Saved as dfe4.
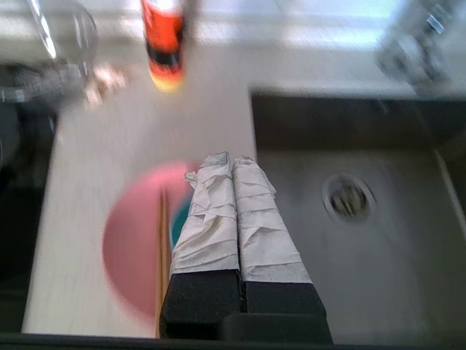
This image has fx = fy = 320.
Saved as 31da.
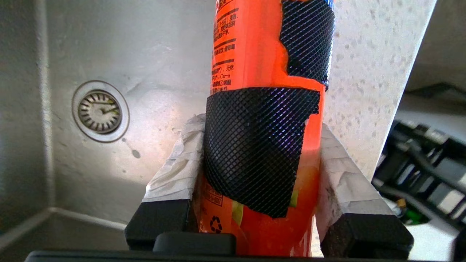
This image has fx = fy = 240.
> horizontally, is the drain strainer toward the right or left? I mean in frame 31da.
left
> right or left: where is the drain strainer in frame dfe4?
right
